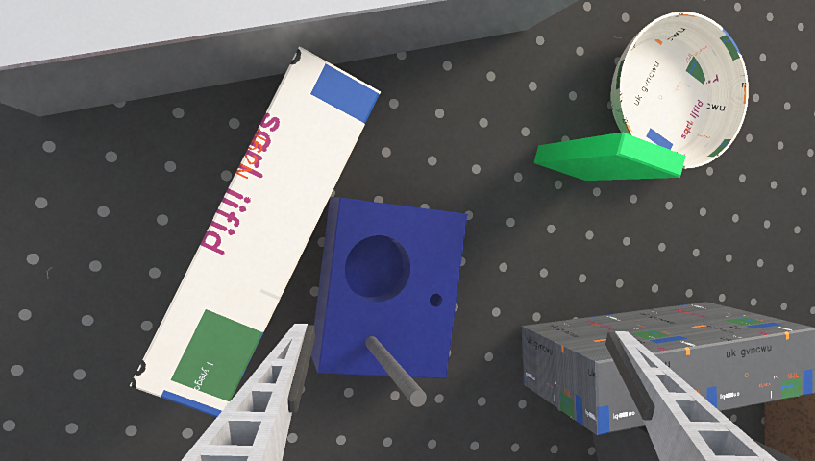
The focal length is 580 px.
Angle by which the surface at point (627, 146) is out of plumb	89 degrees
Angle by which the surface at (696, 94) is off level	0 degrees
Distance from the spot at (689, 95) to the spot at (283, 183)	22cm
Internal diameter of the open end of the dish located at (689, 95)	7cm
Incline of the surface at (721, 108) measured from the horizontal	62 degrees
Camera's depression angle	74 degrees
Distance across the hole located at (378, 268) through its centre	3cm
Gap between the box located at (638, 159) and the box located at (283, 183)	9cm
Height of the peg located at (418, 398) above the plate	7cm
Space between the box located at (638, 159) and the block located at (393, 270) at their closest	5cm
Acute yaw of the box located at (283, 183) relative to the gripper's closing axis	65 degrees
